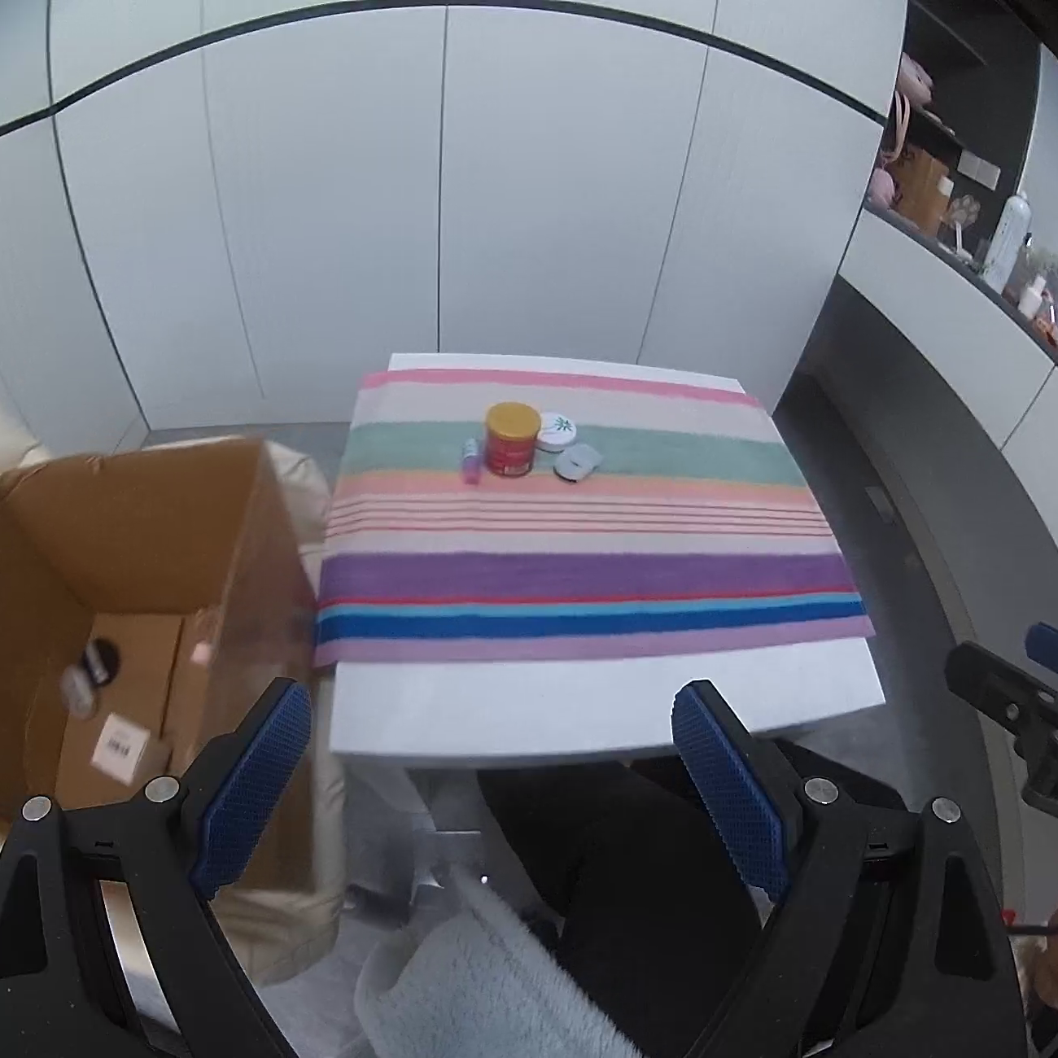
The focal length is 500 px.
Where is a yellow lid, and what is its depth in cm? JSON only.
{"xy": [512, 430], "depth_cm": 48.0}
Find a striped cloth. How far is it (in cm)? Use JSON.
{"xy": [575, 570], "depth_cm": 45.8}
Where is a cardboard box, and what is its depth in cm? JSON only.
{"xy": [87, 554], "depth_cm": 35.2}
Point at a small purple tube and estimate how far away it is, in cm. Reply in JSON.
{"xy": [471, 461], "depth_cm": 51.5}
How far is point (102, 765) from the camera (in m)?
0.29
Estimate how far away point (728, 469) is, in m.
0.56
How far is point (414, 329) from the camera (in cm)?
101.5
